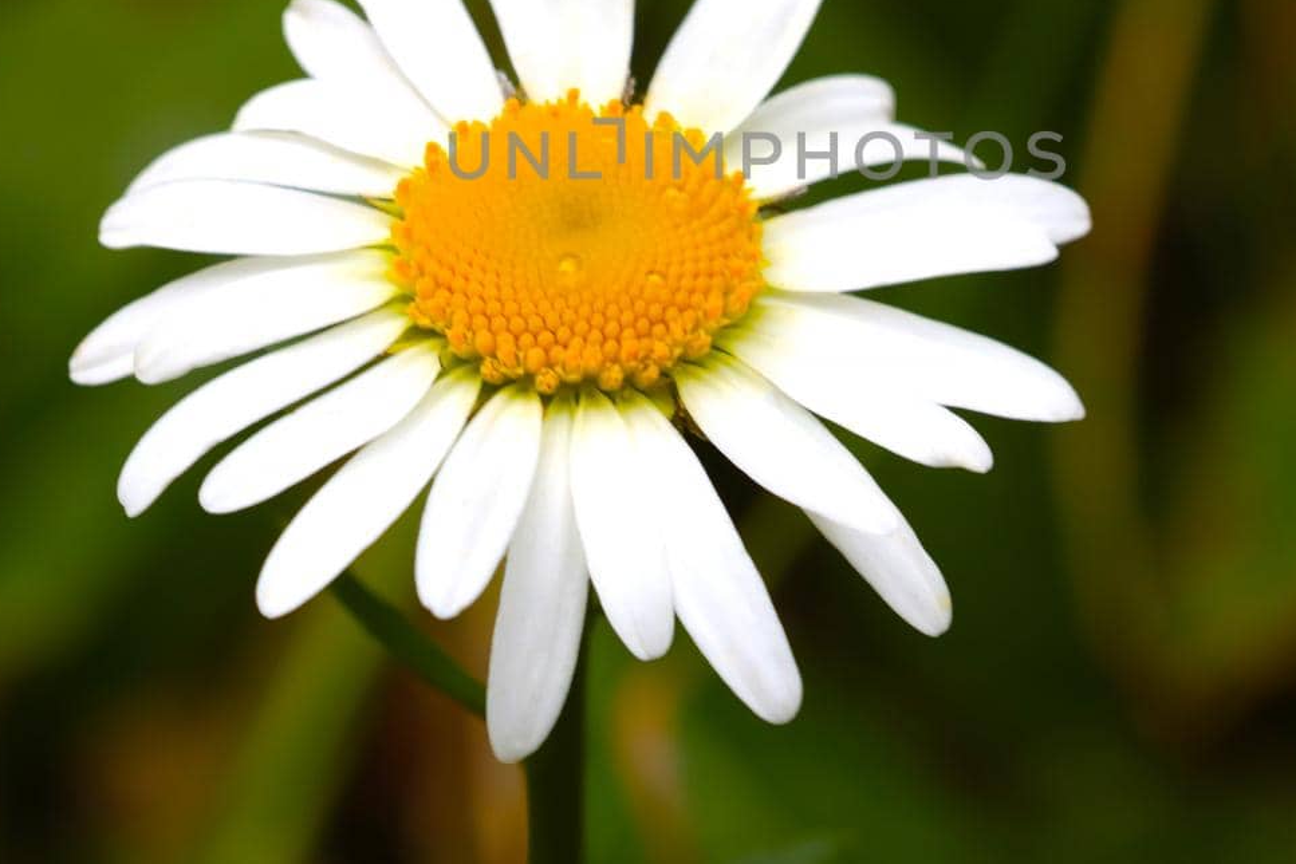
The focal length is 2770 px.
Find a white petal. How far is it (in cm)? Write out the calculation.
Location: (540, 603)
Endpoints: (519, 757), (562, 393)
Size in pixels = sqrt((562 - 519)^2 + (757 - 393)^2) = 367 px
True size ≈ 1.6 cm
Depth = focal length * true size / size in pixels = 2770 * 1.6 / 367 = 12.1 cm
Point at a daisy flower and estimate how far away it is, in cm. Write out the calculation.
Location: (568, 299)
Endpoints: (105, 239), (1066, 385)
Size in pixels = sqrt((1066 - 105)^2 + (385 - 239)^2) = 972 px
True size ≈ 4.6 cm
Depth = focal length * true size / size in pixels = 2770 * 4.6 / 972 = 13.1 cm
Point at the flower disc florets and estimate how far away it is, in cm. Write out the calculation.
Location: (575, 245)
Endpoints: (394, 237), (759, 249)
Size in pixels = sqrt((759 - 394)^2 + (249 - 237)^2) = 365 px
True size ≈ 1.8 cm
Depth = focal length * true size / size in pixels = 2770 * 1.8 / 365 = 13.7 cm
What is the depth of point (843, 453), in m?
0.12
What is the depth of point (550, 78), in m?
0.14
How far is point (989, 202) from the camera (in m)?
0.14
